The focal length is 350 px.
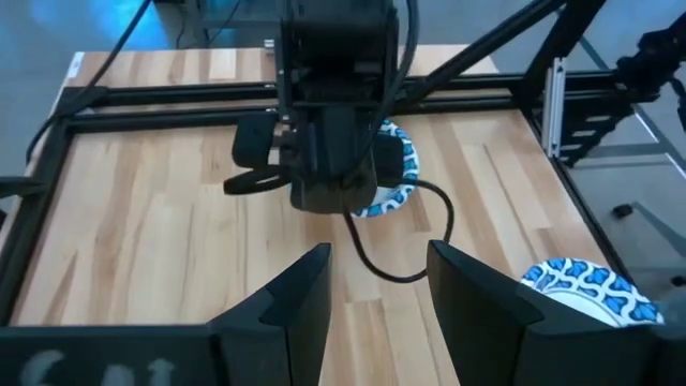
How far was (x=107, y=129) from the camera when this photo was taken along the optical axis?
1.700 feet

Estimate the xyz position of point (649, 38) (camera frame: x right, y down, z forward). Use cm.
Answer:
(52.2, -27.4, 59.4)

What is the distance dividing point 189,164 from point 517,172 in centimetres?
49.5

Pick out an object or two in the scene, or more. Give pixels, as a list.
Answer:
- cable (398, 279)

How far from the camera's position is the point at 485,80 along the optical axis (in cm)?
62.0

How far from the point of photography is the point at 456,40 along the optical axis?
217.0cm

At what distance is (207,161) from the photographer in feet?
1.658

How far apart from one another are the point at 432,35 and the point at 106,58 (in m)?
1.999

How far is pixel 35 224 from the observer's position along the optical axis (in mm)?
422

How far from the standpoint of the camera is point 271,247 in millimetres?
440

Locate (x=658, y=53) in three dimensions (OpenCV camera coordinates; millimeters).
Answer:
(532, -245, 587)

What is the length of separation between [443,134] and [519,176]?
13.4 cm

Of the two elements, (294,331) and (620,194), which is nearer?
(294,331)

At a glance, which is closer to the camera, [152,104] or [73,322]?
[73,322]

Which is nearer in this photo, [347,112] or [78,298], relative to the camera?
[347,112]

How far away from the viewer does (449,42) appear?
2145 millimetres

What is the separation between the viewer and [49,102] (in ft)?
5.648

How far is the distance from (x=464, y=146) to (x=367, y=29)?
15.08 inches
